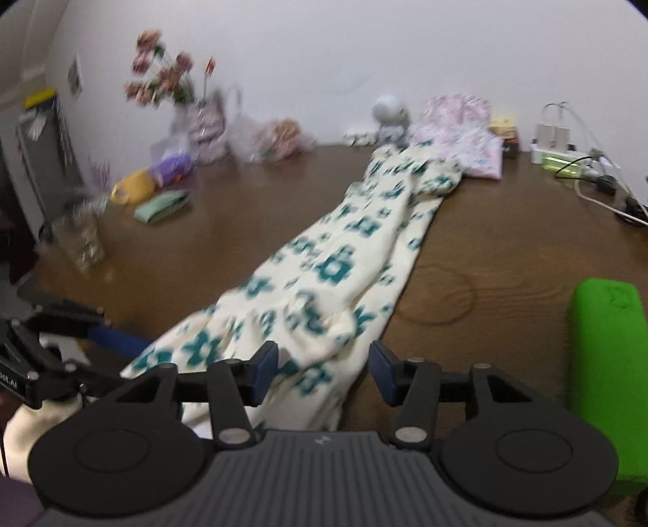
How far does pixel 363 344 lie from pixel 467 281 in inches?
4.58

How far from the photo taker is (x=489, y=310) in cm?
21.2

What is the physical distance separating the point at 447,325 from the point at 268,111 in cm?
92.5

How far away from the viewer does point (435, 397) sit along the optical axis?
0.07 metres

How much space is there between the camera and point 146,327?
26.5 cm

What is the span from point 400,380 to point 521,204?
373 mm

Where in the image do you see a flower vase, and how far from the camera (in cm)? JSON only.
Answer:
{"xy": [203, 121], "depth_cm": 90.8}

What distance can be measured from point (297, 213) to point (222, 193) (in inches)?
10.18

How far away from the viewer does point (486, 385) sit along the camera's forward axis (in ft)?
0.24

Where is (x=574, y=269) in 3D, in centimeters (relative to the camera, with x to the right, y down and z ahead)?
(24.6, -0.6, 22.3)

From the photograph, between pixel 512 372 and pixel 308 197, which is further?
pixel 308 197

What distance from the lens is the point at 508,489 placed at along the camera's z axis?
34 millimetres

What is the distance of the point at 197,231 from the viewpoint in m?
0.45

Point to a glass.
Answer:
(81,239)

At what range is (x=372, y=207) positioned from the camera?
0.33 metres

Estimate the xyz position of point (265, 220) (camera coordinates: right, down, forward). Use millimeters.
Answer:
(-86, -79, 428)

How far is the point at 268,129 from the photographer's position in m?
0.74

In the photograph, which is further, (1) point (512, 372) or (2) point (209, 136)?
(2) point (209, 136)

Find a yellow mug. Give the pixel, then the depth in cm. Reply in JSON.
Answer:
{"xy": [136, 191], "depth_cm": 77.0}

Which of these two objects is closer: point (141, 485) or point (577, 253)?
point (141, 485)
